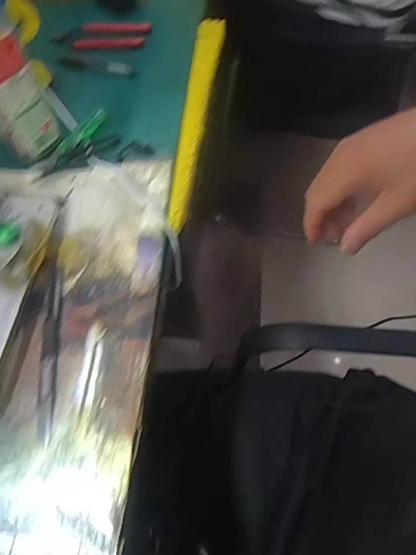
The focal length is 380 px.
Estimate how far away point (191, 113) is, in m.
0.42
